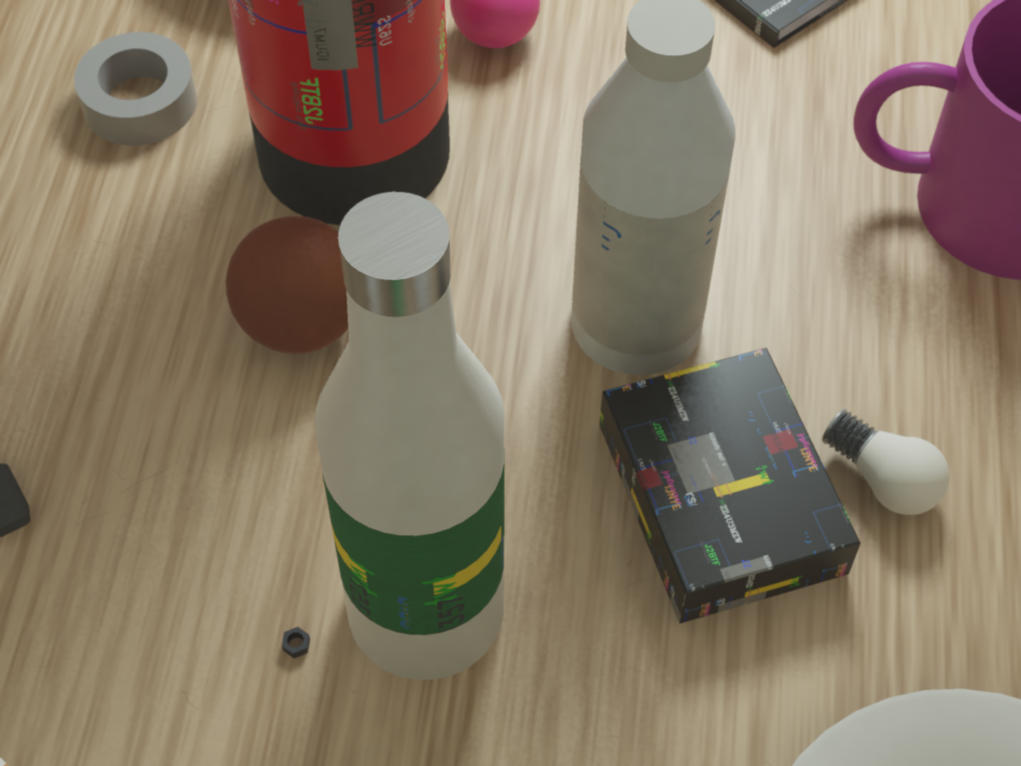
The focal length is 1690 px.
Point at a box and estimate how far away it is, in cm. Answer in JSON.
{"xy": [726, 484], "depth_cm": 64.9}
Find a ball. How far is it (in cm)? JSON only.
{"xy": [289, 285], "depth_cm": 67.0}
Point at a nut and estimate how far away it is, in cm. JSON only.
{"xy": [294, 635], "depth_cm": 64.1}
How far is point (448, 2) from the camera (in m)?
0.827
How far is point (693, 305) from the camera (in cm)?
68.1
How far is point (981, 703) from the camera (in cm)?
61.1
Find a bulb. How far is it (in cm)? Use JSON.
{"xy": [892, 464], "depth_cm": 65.4}
